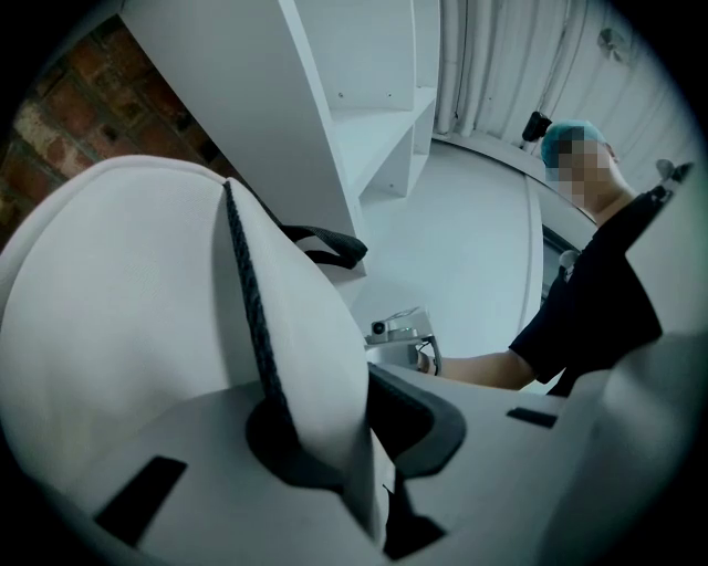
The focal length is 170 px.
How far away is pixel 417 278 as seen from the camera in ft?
2.547

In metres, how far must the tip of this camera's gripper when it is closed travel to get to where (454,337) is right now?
0.733

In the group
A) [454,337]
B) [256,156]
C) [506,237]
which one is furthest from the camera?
[506,237]

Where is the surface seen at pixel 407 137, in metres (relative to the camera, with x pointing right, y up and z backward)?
(0.136, 0.370, -0.338)

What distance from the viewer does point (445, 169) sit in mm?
990

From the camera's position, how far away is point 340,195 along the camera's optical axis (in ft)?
0.676

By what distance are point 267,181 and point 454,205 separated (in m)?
1.031

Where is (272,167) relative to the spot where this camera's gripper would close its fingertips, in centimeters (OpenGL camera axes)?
(-13.0, 22.5, -9.7)

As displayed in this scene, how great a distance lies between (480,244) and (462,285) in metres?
0.280

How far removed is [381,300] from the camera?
0.774m

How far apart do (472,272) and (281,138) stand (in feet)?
2.979

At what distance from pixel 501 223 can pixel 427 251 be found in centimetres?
55.9

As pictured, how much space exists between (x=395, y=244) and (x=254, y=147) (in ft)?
2.511

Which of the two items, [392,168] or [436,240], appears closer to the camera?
[392,168]

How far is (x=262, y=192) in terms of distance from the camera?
11.86 inches

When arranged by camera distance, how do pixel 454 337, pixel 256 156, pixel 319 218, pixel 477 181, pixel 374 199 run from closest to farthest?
1. pixel 256 156
2. pixel 319 218
3. pixel 374 199
4. pixel 454 337
5. pixel 477 181

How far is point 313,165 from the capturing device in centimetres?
17.3

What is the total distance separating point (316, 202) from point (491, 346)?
0.895 metres

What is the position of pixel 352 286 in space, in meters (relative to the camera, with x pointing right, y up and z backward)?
(-0.005, -0.014, -0.482)

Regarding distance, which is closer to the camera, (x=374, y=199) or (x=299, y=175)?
(x=299, y=175)

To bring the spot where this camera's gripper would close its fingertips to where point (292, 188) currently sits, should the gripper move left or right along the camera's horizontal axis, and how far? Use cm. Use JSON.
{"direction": "left", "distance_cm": 10.8}

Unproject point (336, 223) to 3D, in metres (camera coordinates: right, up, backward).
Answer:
(-0.031, 0.103, -0.286)

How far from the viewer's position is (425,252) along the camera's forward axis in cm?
81.2

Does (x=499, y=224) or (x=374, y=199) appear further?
(x=499, y=224)

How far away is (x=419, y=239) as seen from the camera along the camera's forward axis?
0.841m

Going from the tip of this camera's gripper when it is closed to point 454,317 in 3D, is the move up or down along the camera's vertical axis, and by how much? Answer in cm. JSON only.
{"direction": "down", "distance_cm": 11.0}

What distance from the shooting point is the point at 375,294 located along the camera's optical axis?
2.578ft
